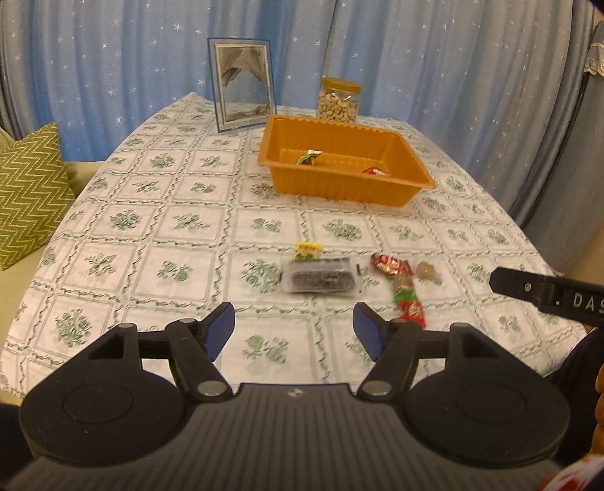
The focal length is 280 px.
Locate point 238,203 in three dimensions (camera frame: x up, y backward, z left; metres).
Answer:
(0.051, -0.396, 0.080)

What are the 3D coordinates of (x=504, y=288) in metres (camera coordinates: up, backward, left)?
(-0.034, -0.153, -0.146)

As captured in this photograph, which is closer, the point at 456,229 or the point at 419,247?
the point at 419,247

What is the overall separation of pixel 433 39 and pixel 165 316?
1117 millimetres

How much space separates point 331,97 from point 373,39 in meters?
0.428

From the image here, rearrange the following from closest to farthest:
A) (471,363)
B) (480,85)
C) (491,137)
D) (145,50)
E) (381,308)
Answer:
(471,363), (381,308), (145,50), (480,85), (491,137)

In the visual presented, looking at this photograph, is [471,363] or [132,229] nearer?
[471,363]

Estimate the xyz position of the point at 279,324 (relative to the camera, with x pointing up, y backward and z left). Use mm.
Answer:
(-80, -256, 14)

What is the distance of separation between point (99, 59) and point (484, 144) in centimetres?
159.9

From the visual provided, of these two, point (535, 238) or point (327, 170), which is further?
point (535, 238)

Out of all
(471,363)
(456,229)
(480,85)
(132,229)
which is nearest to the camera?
(471,363)

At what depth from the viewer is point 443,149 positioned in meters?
1.036

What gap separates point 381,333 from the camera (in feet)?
0.317

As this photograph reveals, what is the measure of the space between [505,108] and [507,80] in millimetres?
143

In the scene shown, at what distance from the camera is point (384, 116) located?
2.929 ft

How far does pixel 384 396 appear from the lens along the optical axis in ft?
0.186

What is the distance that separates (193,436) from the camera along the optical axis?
1.69 inches

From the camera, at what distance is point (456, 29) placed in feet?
2.274

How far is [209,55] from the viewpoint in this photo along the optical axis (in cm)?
47.8

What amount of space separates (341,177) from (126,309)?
1.050 ft

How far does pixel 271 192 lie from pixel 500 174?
1308mm

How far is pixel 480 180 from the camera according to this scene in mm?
1185

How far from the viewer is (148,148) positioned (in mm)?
500
